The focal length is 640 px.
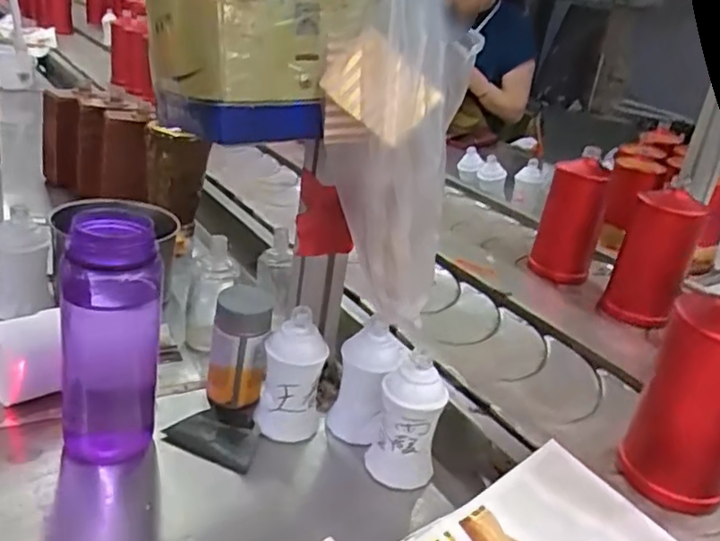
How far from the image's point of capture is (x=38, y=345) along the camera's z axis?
59.6 centimetres

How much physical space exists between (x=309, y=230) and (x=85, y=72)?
1.683 metres

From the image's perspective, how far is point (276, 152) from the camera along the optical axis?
1.183 m

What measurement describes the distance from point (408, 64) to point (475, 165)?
0.885 metres

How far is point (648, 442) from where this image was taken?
536mm

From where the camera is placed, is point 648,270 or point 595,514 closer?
point 595,514

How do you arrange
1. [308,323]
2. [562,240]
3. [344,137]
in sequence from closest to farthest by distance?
[344,137] → [308,323] → [562,240]

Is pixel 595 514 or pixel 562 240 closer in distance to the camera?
pixel 595 514

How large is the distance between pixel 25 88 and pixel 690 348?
168.9 centimetres

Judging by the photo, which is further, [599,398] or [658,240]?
[658,240]

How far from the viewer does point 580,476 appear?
0.486 meters

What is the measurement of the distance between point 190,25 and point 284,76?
0.253 ft

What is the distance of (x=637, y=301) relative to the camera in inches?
34.67

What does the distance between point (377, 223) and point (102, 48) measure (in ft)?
6.333

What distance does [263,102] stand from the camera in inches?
17.91

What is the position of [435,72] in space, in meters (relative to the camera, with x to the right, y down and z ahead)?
(0.056, -0.147, 0.472)

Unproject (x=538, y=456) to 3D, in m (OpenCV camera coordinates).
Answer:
(0.140, 0.145, 0.498)

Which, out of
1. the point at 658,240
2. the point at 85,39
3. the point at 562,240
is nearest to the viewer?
the point at 658,240

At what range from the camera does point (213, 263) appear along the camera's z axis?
2.152ft

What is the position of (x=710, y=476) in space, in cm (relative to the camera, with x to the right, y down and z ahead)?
(28.6, 16.7, 51.9)

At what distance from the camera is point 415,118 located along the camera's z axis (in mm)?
485

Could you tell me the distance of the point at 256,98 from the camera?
453 mm
